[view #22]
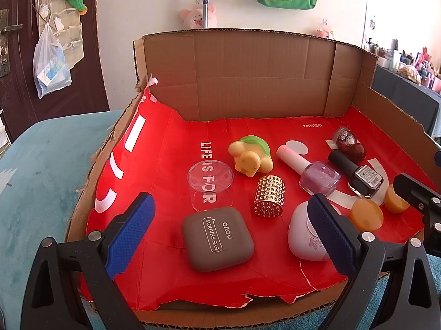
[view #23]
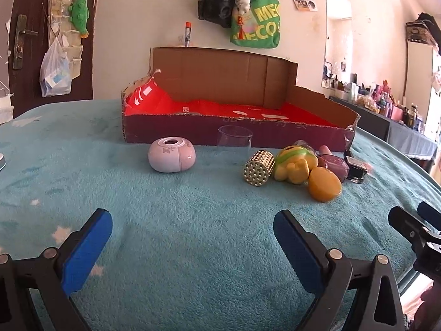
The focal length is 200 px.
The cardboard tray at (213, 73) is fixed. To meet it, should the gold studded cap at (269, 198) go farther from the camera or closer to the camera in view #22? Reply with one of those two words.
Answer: farther
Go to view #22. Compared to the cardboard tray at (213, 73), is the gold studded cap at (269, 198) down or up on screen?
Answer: down
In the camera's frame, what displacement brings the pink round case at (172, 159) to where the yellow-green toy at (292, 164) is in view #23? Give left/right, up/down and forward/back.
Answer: right 4.3 inches, then down 0.2 inches, then back 0.3 inches
